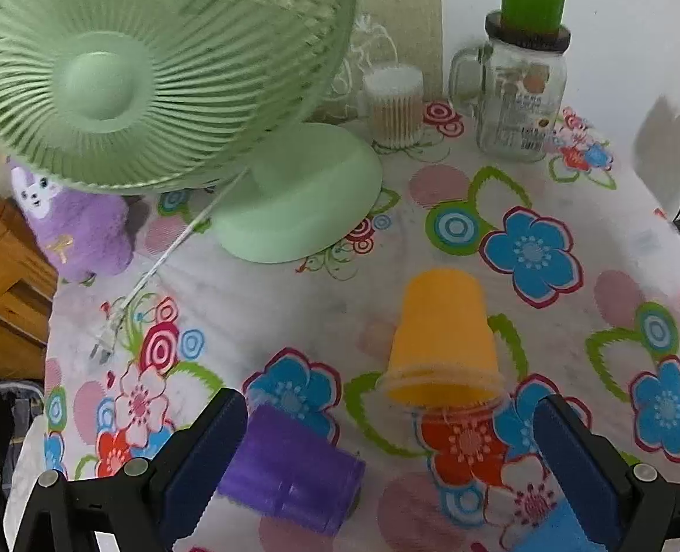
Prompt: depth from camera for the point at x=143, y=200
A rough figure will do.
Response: about 404 millimeters

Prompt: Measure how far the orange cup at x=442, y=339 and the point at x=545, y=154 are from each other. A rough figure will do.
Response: about 244 millimeters

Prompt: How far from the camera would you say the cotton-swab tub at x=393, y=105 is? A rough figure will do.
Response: about 306 millimeters

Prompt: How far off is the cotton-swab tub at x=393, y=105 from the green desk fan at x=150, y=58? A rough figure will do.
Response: about 248 millimeters

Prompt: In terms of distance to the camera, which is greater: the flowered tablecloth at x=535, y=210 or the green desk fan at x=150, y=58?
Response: the flowered tablecloth

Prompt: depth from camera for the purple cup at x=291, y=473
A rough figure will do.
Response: about 167 millimeters

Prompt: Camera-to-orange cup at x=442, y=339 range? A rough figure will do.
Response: about 179 millimeters

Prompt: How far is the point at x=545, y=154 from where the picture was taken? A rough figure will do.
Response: about 297 millimeters

